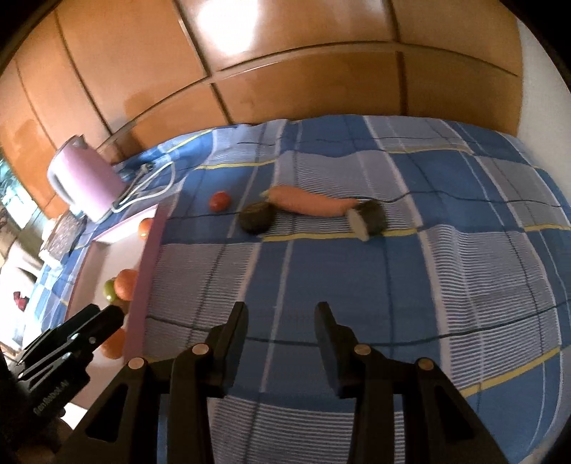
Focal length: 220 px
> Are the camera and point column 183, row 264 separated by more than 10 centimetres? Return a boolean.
true
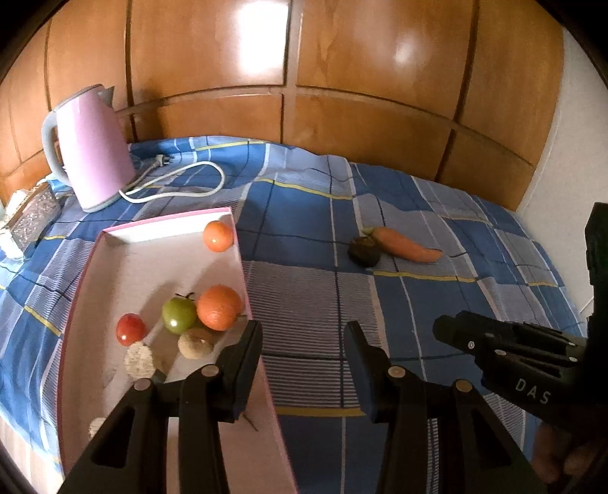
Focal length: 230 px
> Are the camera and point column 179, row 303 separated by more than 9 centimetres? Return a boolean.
true
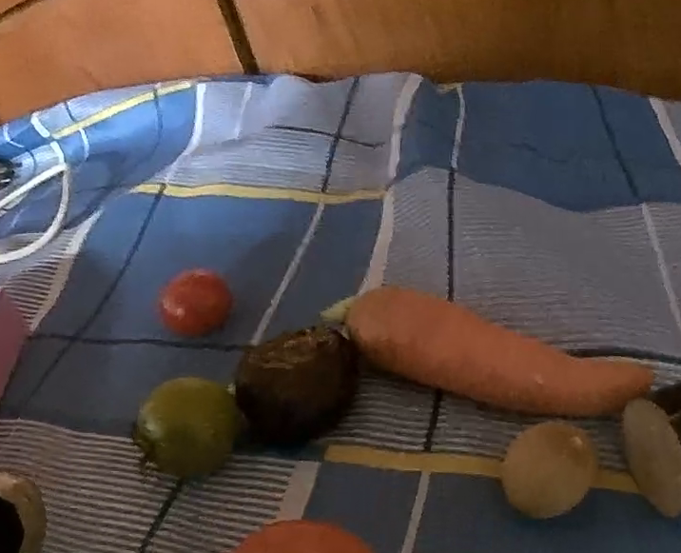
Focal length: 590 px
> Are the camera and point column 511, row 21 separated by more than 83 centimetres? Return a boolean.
false
